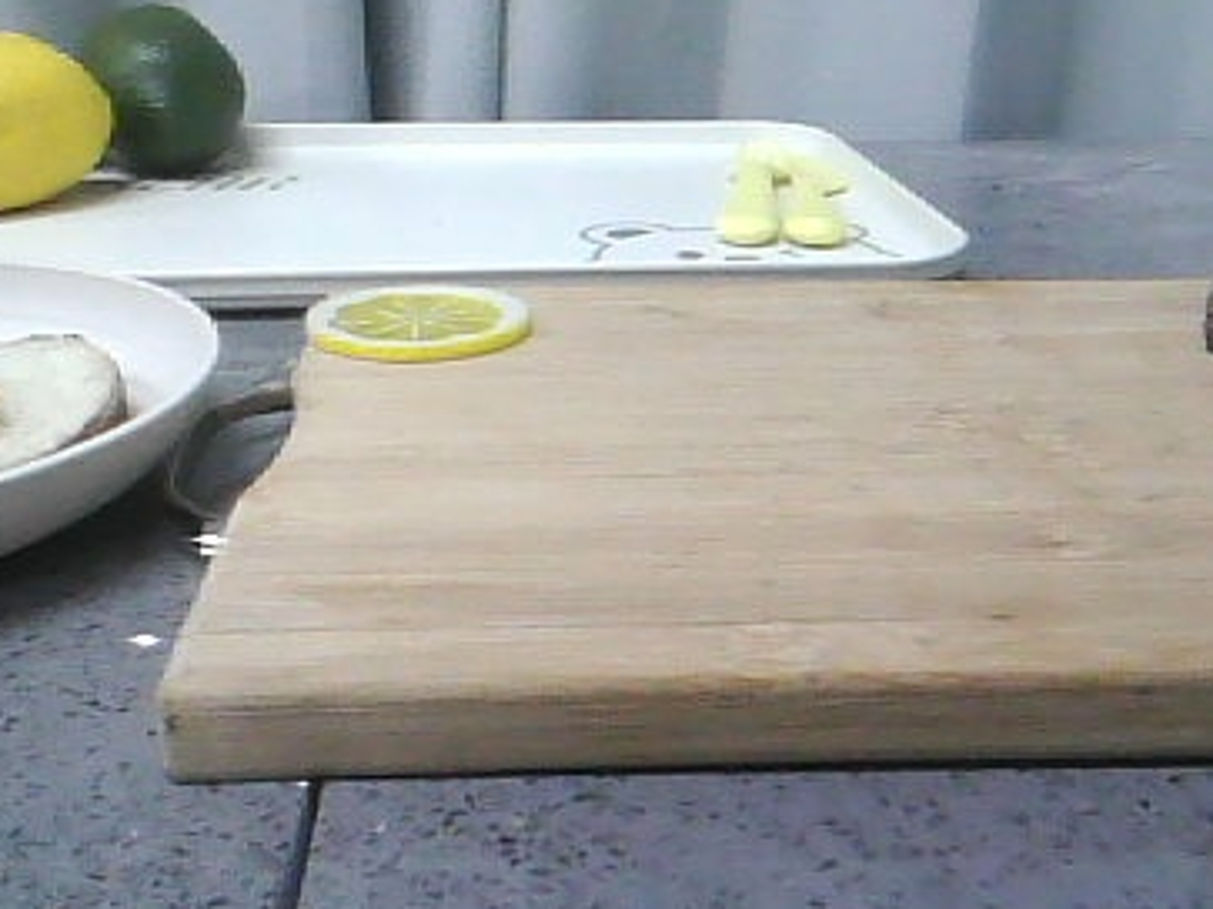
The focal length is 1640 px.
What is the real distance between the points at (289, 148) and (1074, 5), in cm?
41.9
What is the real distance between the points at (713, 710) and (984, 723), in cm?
4.3
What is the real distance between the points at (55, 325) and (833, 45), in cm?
49.8
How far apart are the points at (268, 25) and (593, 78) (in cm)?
15.4
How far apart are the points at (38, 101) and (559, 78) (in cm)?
26.9
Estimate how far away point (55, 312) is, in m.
0.434
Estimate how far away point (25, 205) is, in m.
0.605
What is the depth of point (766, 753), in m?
0.259
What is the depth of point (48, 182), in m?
0.605
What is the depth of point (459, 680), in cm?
25.7
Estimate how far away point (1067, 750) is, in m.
0.261
